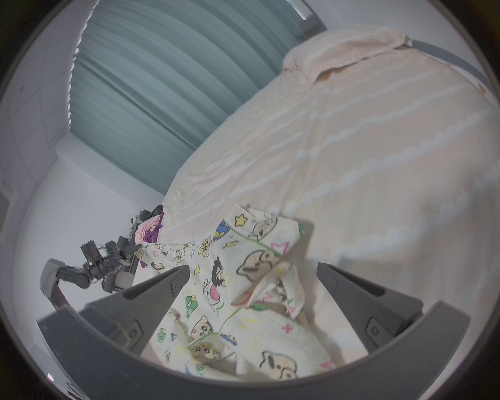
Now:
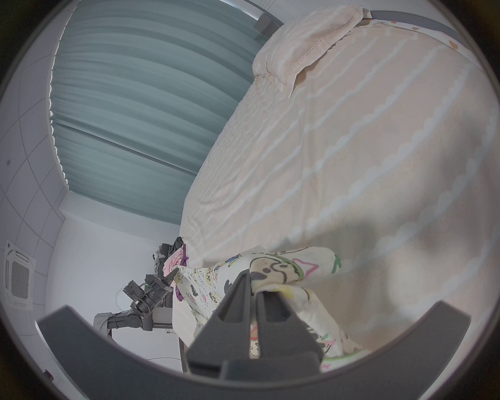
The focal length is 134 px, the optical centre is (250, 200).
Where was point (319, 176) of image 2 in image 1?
[312, 160]
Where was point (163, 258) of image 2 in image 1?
[140, 223]
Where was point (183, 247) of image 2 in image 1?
[161, 215]
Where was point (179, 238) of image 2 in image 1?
[160, 206]
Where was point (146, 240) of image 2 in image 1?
[129, 201]
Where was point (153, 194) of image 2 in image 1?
[149, 157]
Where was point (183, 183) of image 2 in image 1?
[181, 154]
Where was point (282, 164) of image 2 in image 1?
[278, 146]
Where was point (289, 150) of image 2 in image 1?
[290, 134]
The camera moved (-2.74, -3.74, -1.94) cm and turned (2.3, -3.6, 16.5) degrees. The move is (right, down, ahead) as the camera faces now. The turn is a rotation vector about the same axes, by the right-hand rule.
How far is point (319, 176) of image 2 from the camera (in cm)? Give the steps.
Same point in image 1: (312, 160)
Lens distortion: too large to triangulate
Depth by eye ≈ 19.9 cm
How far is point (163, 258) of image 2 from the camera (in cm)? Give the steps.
Same point in image 1: (140, 223)
Lens distortion: too large to triangulate
Depth by eye ≈ 211.0 cm
